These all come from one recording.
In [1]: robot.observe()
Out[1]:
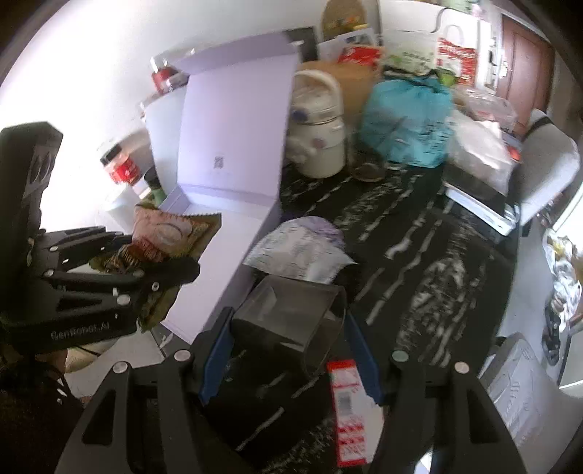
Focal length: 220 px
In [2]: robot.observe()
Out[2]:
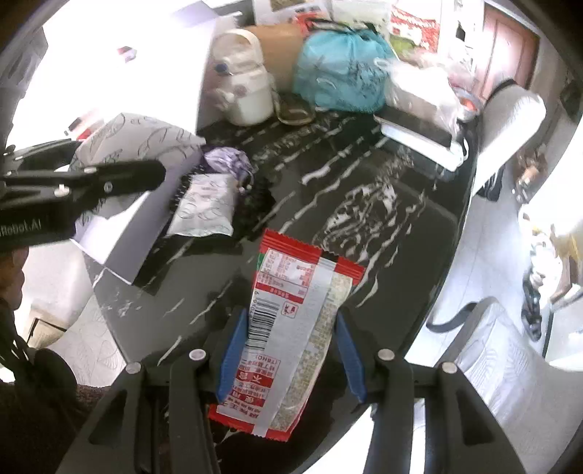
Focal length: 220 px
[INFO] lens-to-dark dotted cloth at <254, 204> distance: 28 centimeters.
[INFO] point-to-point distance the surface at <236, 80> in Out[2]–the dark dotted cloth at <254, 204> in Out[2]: 23 centimeters.
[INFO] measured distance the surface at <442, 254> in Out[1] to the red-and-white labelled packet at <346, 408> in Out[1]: 26 centimeters.
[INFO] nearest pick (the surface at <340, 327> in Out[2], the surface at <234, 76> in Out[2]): The surface at <340, 327> in Out[2].
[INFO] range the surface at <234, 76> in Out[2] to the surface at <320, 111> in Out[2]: 19 centimeters.
